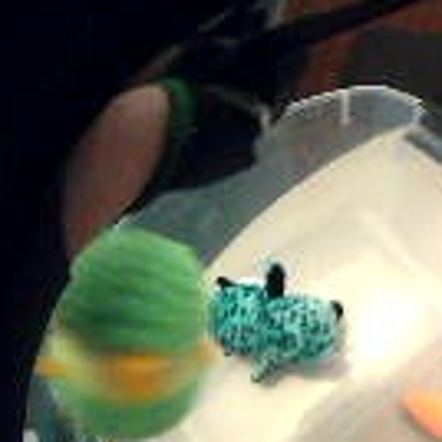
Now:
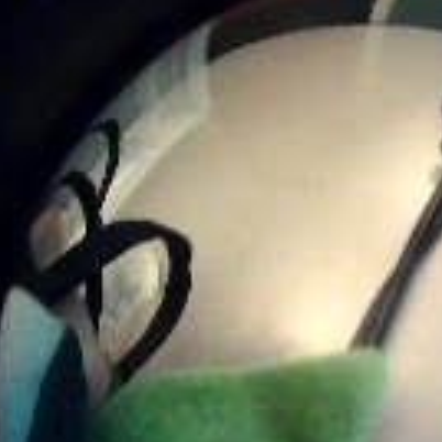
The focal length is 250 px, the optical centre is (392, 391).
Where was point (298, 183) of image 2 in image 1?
out of view
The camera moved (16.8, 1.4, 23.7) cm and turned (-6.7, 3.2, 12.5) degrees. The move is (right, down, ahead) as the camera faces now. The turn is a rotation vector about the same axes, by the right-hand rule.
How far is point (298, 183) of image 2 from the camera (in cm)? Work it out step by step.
Same point in image 1: out of view, so can't triangulate
Depth by eye ≈ 7.4 cm
